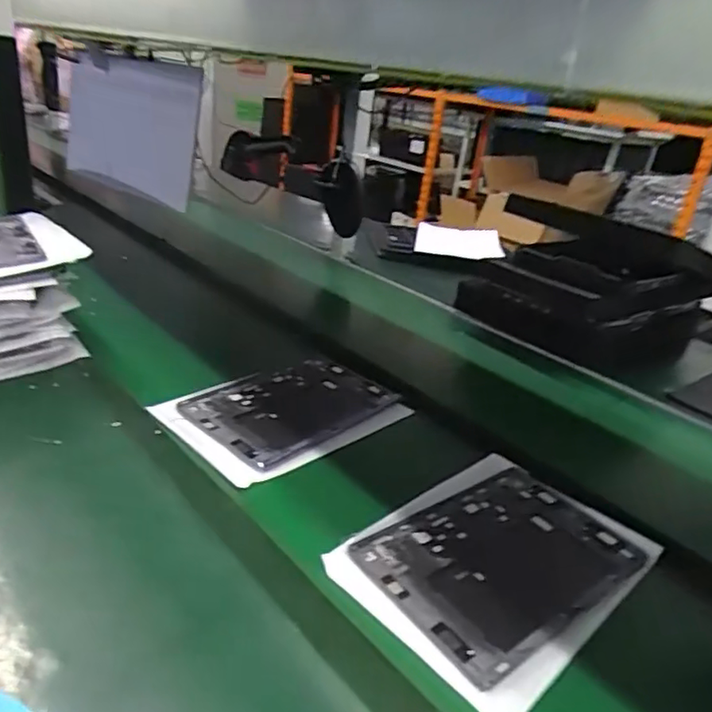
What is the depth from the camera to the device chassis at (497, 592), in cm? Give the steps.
Edges: (432, 642), (594, 517)
Physical size parallel to the image plane ≈ 19.5 cm
Size in the image = √((594 - 432)² + (642 - 517)²) = 205 px
Focal length ≈ 600 px
Distance = focal length × physical size / size in the image = 600 × 19.5 / 205 = 57.1 cm
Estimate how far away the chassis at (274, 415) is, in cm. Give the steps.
Edges: (177, 409), (399, 398)
Physical size parallel to the image plane ≈ 29.1 cm
Size in the image = √((399 - 177)² + (409 - 398)²) = 222 px
Distance = focal length × physical size / size in the image = 600 × 29.1 / 222 = 78.6 cm
